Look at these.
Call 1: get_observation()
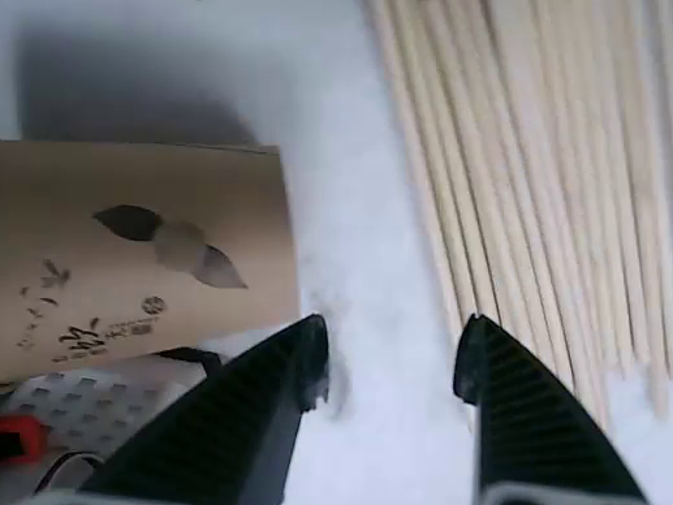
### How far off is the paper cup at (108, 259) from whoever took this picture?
145 mm

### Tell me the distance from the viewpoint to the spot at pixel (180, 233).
150 mm

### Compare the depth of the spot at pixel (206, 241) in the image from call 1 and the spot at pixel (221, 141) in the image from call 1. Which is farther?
the spot at pixel (221, 141) in the image from call 1

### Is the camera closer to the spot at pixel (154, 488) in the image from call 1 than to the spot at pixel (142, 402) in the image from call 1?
yes

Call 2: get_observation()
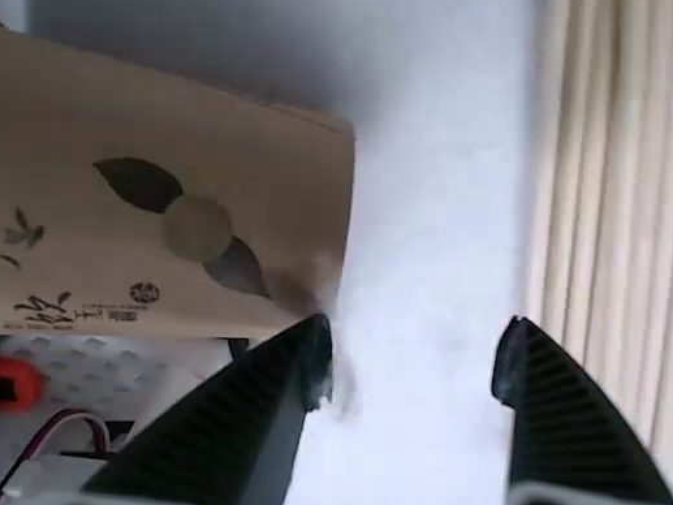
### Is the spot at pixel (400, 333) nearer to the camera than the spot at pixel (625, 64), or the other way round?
the spot at pixel (625, 64)

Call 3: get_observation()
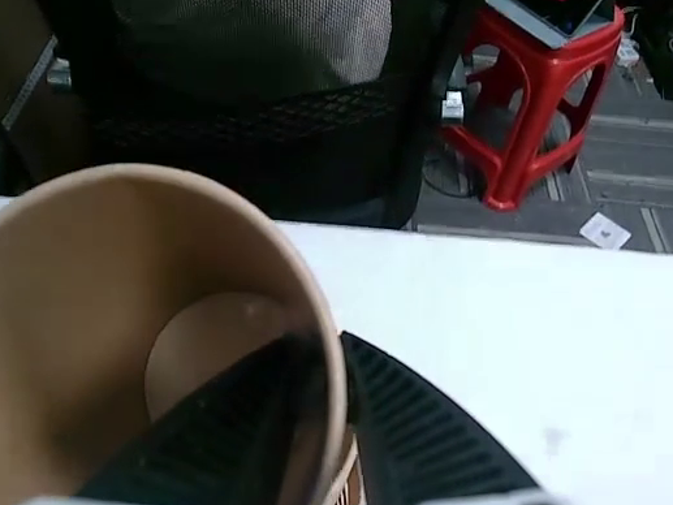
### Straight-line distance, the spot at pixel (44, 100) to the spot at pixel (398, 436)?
1161 mm

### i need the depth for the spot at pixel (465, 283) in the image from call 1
211 mm

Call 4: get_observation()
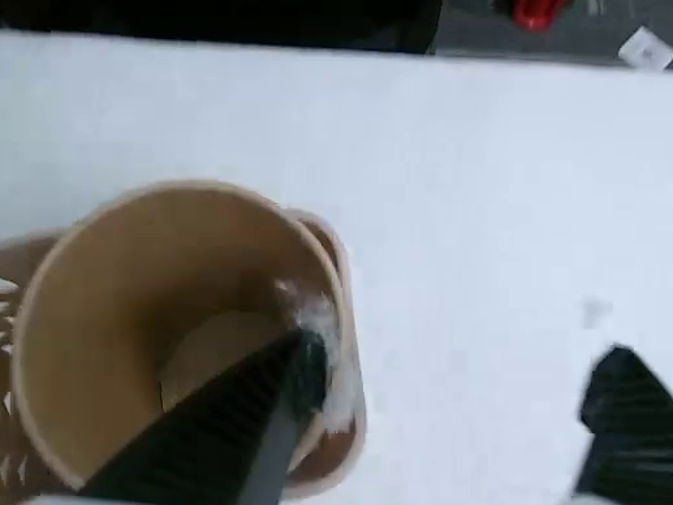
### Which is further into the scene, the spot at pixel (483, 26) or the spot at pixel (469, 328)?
the spot at pixel (483, 26)

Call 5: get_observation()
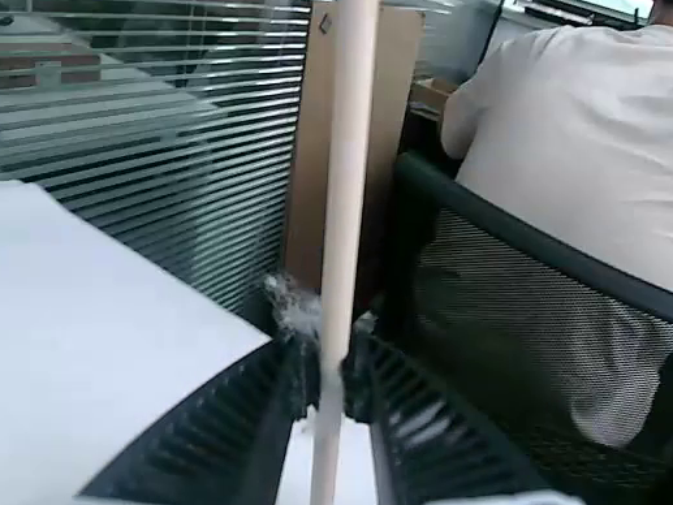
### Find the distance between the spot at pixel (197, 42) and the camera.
882 mm

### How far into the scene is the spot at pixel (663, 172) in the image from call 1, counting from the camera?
198 mm

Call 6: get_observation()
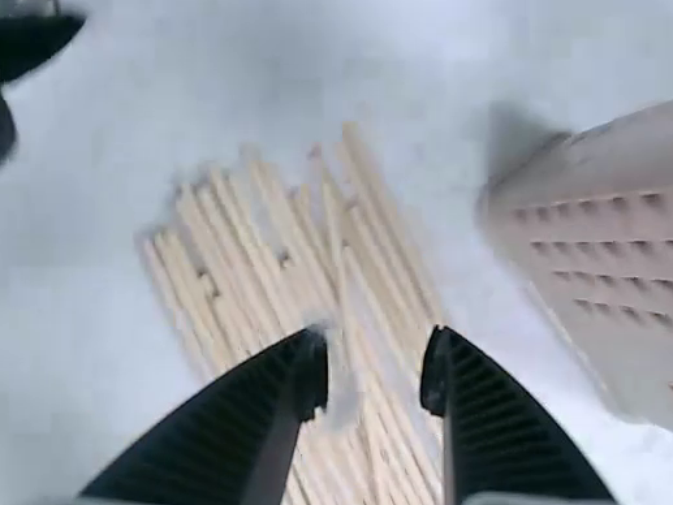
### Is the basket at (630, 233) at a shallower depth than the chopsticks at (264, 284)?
yes

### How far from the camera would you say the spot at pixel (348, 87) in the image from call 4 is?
344 mm

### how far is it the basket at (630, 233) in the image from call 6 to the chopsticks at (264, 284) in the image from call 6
143 mm

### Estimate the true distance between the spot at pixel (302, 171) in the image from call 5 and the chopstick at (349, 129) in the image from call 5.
999 mm

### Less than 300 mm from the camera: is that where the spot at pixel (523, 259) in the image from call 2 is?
yes

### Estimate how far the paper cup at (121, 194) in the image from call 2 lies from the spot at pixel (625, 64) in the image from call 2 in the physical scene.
118 mm

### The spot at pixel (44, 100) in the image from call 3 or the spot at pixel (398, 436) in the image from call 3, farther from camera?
the spot at pixel (44, 100) in the image from call 3

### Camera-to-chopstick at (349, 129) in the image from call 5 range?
112 mm

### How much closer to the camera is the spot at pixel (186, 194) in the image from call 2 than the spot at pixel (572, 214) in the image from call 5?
564 mm

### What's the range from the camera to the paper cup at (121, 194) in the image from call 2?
113 mm

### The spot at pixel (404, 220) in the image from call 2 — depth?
166 mm

